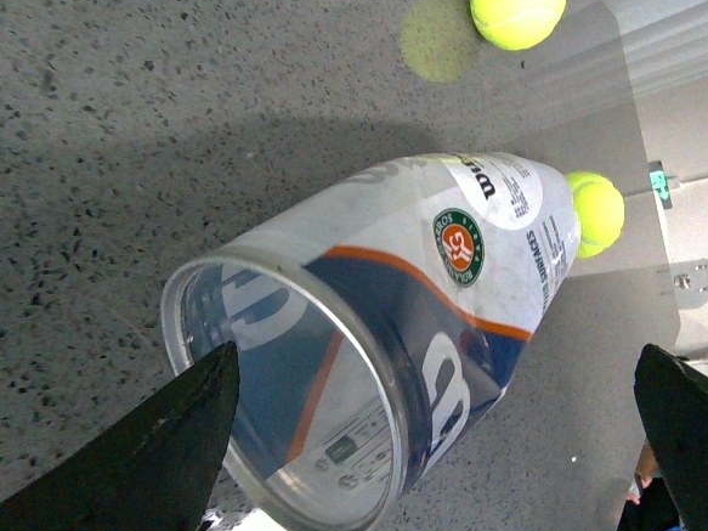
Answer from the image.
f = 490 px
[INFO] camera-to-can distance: 11 cm
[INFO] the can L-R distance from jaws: 1 cm to the left
